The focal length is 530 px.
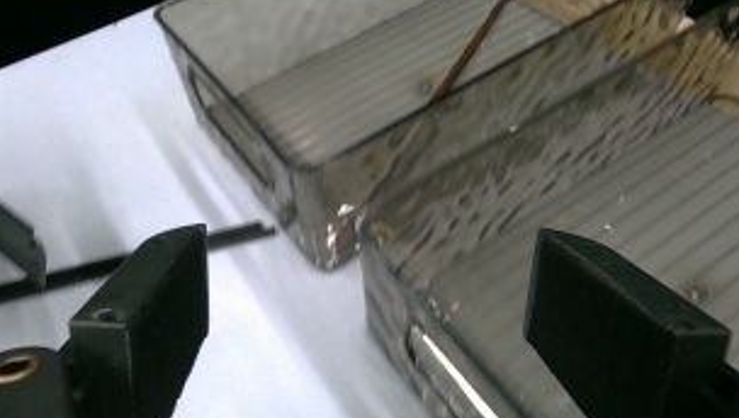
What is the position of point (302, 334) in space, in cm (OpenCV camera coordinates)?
(-3.1, 5.8, 24.0)

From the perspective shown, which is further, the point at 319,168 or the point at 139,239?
the point at 139,239

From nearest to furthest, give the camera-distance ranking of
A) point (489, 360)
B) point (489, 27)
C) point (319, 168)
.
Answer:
point (319, 168), point (489, 360), point (489, 27)

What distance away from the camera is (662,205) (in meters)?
0.278

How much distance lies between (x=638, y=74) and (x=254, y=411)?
0.221m

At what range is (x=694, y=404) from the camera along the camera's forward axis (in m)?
0.070

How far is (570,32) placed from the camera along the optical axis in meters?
0.249

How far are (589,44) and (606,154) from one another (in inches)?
2.21

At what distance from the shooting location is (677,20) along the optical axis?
0.315 m

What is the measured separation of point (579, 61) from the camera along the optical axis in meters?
0.275

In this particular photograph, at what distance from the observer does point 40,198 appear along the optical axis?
297mm

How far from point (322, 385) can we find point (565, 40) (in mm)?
189

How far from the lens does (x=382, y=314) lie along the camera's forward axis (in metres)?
0.202

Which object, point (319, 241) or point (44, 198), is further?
point (44, 198)

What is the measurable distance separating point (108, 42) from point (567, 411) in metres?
0.391

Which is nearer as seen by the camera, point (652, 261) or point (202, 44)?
point (652, 261)

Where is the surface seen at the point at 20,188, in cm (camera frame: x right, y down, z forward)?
(-21.3, -1.3, 30.2)

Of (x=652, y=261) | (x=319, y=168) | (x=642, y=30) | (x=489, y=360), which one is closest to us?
(x=319, y=168)

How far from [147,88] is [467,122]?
0.231m

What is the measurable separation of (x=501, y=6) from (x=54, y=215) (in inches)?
12.89

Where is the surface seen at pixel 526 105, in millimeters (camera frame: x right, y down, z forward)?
(76, -51, 271)

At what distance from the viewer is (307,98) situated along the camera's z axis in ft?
1.115

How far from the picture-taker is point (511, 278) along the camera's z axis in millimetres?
254
